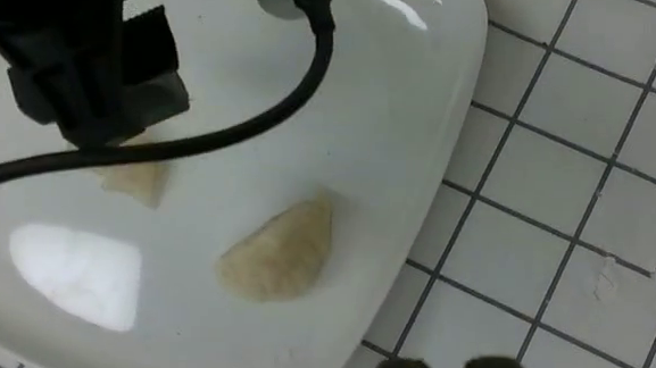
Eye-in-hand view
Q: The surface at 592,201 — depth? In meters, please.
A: 0.447 meters
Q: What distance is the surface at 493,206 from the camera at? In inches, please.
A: 17.9 inches
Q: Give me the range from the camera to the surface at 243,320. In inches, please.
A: 17.9 inches
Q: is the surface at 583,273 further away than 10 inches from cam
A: Yes
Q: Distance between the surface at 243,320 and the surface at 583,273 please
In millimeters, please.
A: 149 millimeters
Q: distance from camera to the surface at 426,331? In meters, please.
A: 0.441 meters
